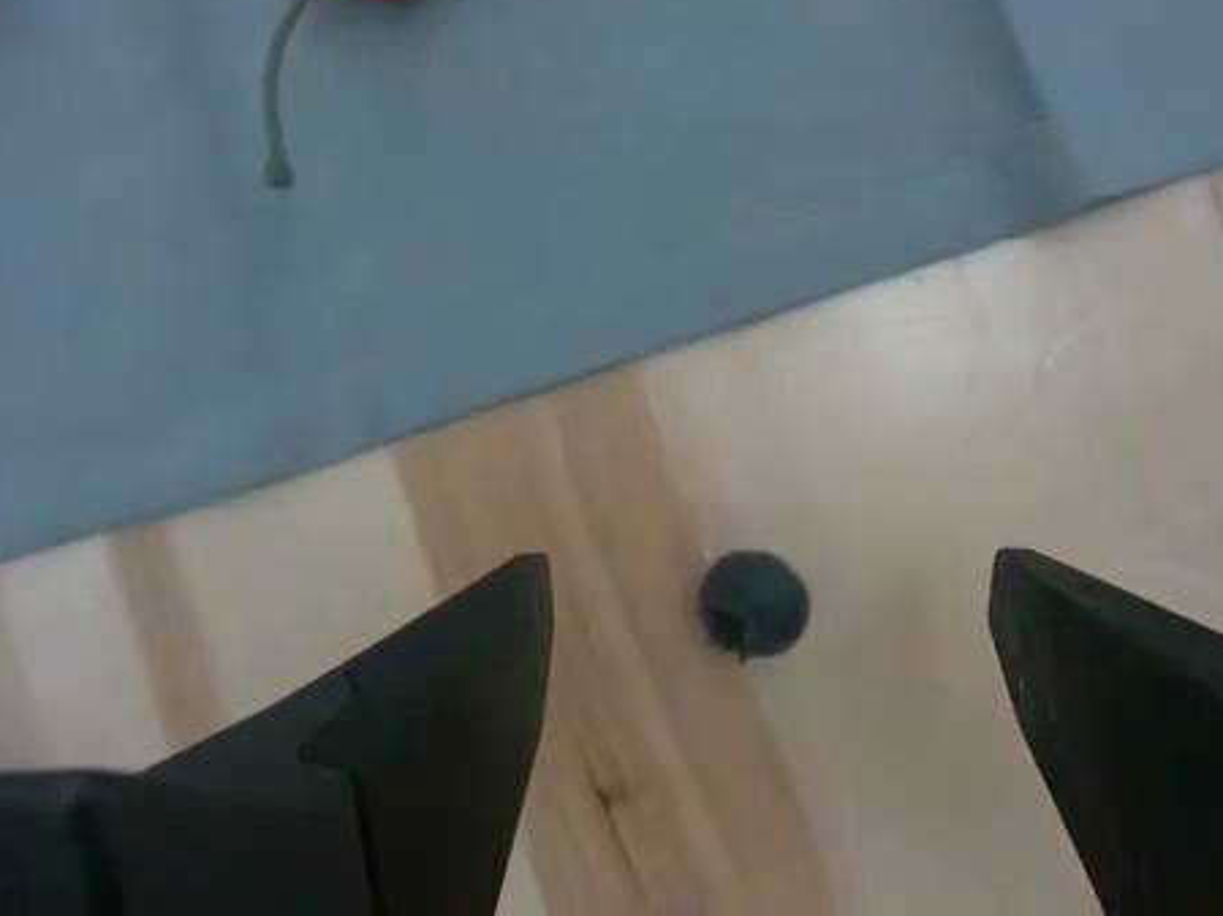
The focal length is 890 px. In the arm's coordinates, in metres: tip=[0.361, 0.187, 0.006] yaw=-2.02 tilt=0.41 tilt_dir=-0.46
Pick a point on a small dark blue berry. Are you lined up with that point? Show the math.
Small dark blue berry: at (756, 604)
Spot straight below the gripper: (767, 571)
Gap right in the picture ~ -0.002 m
Gap up in the picture ~ -0.005 m
Picture right, in the arm's axes = (cos(yaw), sin(yaw)) = (cos(-2.02), sin(-2.02)) = (-0.434, -0.901)
Picture up, in the arm's axes = (-sin(yaw), cos(yaw)) = (0.901, -0.434)
Move = gap right * picture right + gap up * picture up = -0.002 * (-0.434, -0.901) + (-0.005) * (0.901, -0.434) = (-0.004, 0.004) m
Target = tip + move = (0.361, 0.187) + (-0.004, 0.004) = (0.357, 0.191) m
Distance to move = sqrt((-0.004)**2 + 0.004**2) = 0.006 m
Lined up (within 0.02 m)? 0.006 < 0.02, so yes
